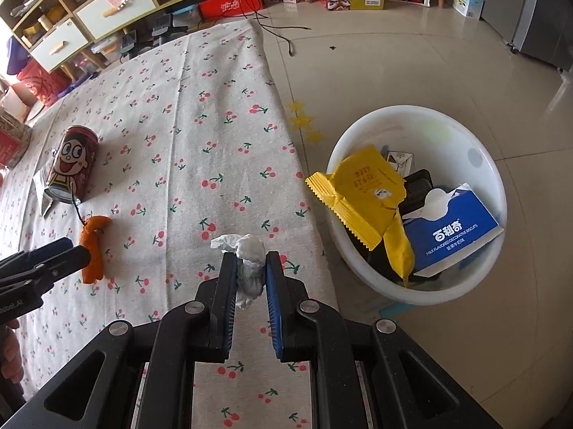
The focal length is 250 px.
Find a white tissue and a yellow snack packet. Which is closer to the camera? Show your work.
White tissue: pixel (248, 248), depth ≈ 11.1 cm
Yellow snack packet: pixel (363, 191), depth ≈ 19.1 cm
Depths: 11.1 < 19.1
Closer: white tissue
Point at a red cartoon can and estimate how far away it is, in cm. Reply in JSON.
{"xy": [75, 155], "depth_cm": 23.3}
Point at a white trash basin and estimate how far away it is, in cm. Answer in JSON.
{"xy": [444, 148], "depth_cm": 21.2}
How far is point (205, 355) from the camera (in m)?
0.06
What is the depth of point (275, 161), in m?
0.21
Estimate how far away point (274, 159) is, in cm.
21.2
